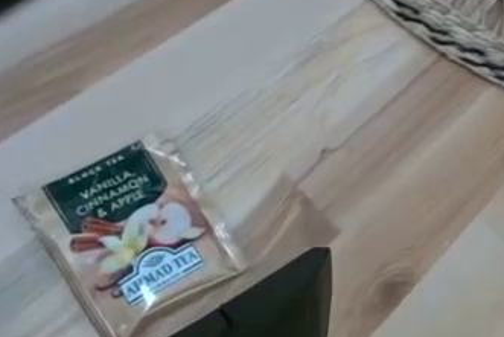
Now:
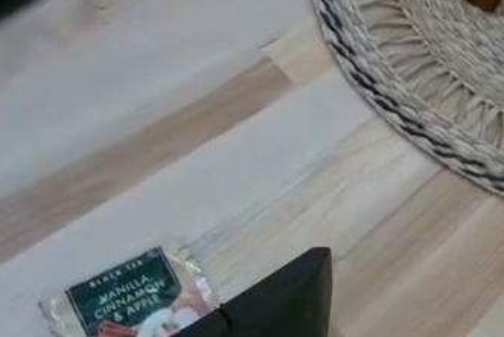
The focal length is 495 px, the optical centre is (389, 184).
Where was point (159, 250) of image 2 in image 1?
[140, 144]
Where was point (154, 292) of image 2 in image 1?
[138, 187]
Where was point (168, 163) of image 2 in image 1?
[144, 52]
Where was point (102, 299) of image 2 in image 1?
[83, 196]
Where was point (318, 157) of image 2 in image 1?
[307, 45]
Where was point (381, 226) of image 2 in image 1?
[376, 117]
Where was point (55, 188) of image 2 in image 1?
[22, 78]
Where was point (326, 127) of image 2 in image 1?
[314, 12]
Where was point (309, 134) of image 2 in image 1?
[296, 20]
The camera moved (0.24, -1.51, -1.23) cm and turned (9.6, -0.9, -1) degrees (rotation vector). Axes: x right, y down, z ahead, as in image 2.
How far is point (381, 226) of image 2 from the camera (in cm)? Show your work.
Same point in image 1: (376, 117)
Lens distortion: small
Corrected for the turn = (376, 117) rotated by (-9.6, 0.9, 1) degrees = (384, 200)
Parallax in y = 200 - 226 = -26 px
Pixels from centre = 200 - 184 = 16 px
Depth = (focal length * move down - pixels from centre * move ahead) / parallax = (495 * (-1.51) - 16 * (-1.23)) / (-26) = (-747.45 - (-19.68)) / (-26) = -727.77 / (-26) = 28.0 cm
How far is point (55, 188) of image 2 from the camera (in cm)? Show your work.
Same point in image 1: (22, 78)
Lens distortion: too large to triangulate
Estimated depth ~ 24.3 cm
